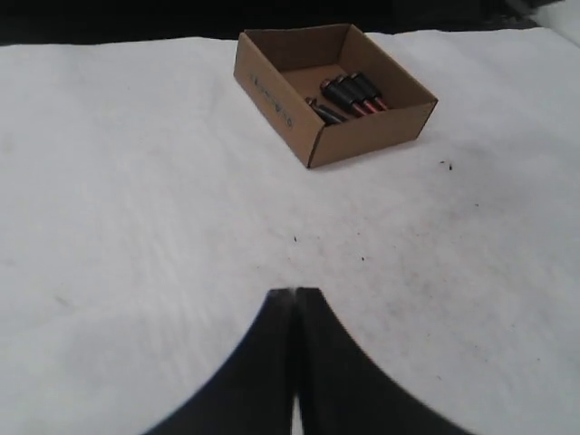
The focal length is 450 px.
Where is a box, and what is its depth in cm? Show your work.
Pixel: (266, 79)
Edge pixels: (255, 29), (387, 146)
Size in the image = √((387 - 255)² + (146 - 29)²) = 176 px
Physical size ≈ 17.6 cm
Depth = focal length · physical size / size in the image = 450 · 17.6 / 176 = 45.0 cm
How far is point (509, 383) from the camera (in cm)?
30.0
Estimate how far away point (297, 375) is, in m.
0.110
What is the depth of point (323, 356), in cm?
8.3
